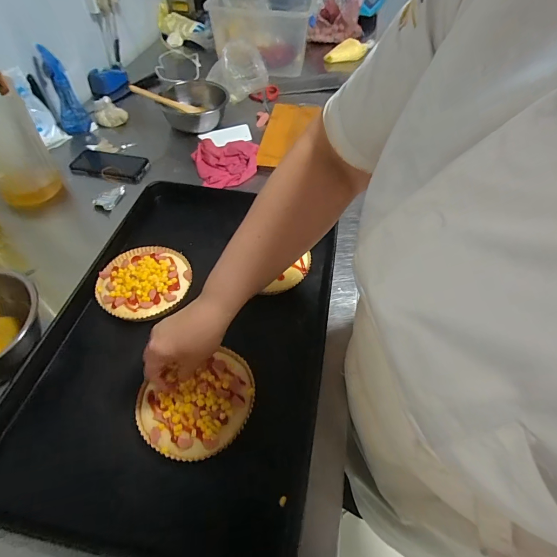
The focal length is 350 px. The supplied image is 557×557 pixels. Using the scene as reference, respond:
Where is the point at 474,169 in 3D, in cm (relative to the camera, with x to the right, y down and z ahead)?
(10.1, -5.6, 18.2)

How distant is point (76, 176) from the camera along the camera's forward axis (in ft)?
2.477

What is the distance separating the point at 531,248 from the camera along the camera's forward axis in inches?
6.39

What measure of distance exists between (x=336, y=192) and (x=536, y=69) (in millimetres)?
218

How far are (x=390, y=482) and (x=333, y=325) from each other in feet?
0.724

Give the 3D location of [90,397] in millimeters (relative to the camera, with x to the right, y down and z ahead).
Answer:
(-261, 165, 479)

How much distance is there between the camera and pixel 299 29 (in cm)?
105.4

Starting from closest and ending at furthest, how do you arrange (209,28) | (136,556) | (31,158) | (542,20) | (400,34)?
(542,20)
(400,34)
(136,556)
(31,158)
(209,28)

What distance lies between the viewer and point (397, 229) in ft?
0.746

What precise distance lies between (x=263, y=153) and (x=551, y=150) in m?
0.696

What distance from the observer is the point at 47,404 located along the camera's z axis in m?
0.462

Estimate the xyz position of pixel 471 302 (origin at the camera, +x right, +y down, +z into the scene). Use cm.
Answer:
(9.9, 1.2, 17.9)

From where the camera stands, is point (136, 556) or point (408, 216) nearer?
point (408, 216)

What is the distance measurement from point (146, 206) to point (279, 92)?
1.966 feet

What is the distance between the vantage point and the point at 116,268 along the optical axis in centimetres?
57.6

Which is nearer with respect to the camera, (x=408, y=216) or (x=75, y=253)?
(x=408, y=216)

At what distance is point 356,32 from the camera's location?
4.186 ft

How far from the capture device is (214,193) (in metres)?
0.692

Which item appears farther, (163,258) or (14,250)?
(14,250)

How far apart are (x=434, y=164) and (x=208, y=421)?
370mm

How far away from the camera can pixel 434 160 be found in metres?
0.205

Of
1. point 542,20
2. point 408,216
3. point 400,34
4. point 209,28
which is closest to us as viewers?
point 542,20

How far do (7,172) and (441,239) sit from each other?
75.6 cm
